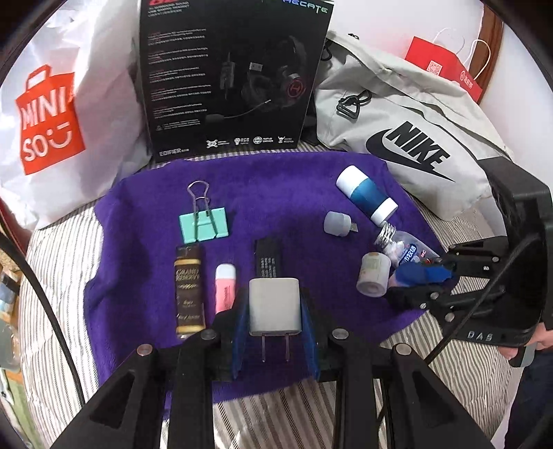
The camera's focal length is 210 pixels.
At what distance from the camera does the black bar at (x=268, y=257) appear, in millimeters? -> Maybe 175mm.
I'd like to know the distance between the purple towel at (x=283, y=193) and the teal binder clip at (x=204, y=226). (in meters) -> Looks like 0.098m.
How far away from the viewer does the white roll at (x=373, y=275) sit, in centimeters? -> Somewhere near 16.5cm.
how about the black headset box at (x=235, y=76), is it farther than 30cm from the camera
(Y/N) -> N
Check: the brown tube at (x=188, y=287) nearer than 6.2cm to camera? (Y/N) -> N
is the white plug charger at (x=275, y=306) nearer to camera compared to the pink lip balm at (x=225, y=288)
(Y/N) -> Y
